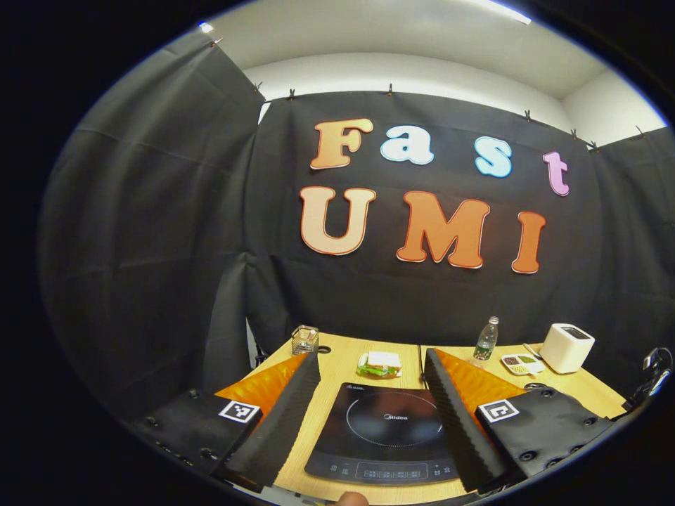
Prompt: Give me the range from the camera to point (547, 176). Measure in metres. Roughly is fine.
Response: It's roughly 0.62 m from the lens.

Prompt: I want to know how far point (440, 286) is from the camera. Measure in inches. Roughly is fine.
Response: Estimated at 30 in.

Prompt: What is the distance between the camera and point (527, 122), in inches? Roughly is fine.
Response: Estimated at 25 in.

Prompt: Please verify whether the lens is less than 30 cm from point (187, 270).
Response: no

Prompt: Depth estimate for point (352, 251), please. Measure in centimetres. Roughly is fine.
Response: About 85 cm from the camera.

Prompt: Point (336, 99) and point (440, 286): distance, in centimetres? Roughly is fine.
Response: roughly 111 cm

